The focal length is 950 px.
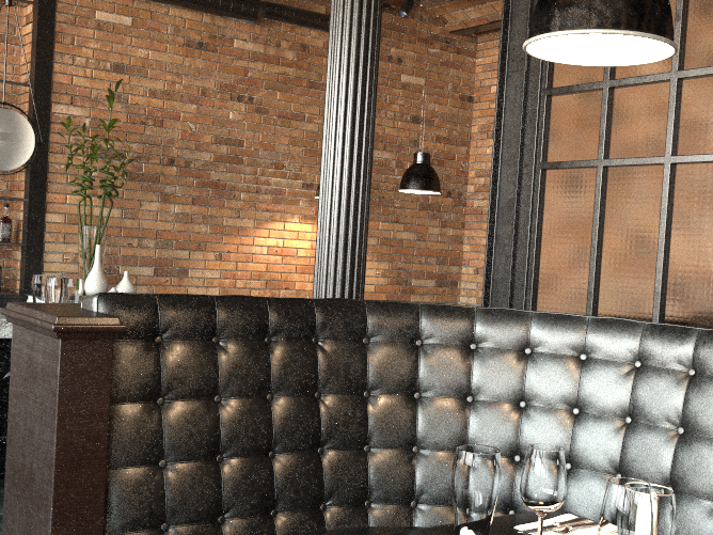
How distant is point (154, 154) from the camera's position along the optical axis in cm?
739

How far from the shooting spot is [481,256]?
904cm

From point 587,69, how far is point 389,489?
1.84 metres

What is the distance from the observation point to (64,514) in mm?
2447

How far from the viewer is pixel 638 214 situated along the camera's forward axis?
11.5 feet

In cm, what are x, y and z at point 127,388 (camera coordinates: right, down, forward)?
(-63, 33, 262)

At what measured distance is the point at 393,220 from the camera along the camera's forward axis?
875 cm

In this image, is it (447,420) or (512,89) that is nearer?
(447,420)

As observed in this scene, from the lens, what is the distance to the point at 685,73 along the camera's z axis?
11.0 ft

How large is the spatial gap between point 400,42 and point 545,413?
6.23 metres

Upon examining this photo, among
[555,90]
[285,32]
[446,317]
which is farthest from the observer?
[285,32]

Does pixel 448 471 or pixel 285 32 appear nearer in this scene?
pixel 448 471

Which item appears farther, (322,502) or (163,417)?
(322,502)

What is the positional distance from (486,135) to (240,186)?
8.49 feet

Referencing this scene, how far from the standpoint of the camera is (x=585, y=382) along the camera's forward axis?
2966 millimetres

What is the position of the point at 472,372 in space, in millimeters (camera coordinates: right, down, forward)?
(381, 344, 3099)

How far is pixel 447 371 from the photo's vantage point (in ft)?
10.2

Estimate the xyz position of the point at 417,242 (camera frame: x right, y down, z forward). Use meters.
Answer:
(0.58, -0.23, 8.93)

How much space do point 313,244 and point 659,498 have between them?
6.68 m

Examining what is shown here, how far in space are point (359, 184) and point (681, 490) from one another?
162 centimetres

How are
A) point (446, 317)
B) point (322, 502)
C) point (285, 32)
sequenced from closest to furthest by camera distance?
point (322, 502) < point (446, 317) < point (285, 32)

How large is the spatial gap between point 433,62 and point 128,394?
22.4ft

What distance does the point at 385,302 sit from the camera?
314 centimetres
